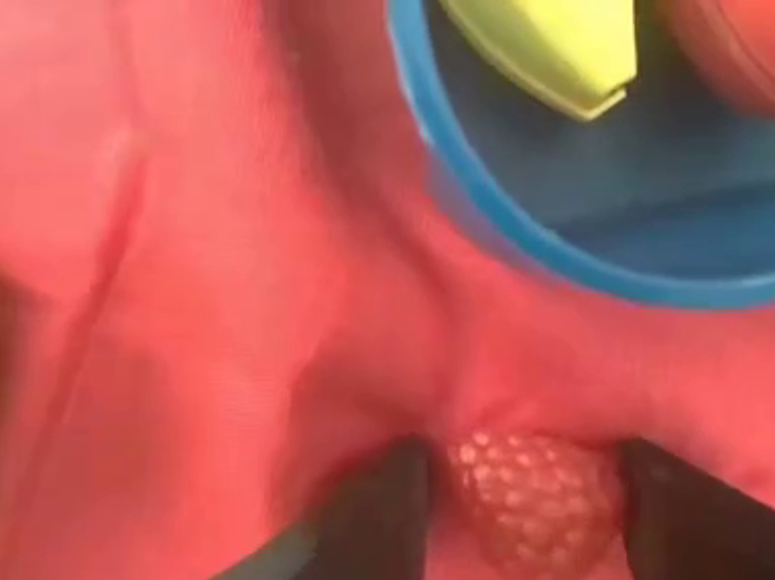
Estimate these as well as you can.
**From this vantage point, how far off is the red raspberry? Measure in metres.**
0.100

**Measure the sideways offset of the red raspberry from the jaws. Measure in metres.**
0.003 right

